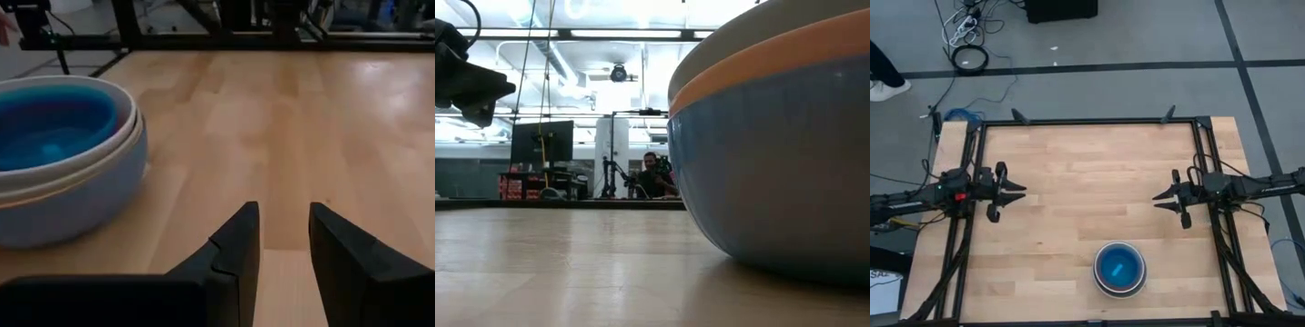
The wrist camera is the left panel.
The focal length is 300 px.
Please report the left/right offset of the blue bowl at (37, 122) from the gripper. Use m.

left: 0.215 m

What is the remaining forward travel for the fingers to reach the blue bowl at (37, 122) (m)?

approx. 0.178 m

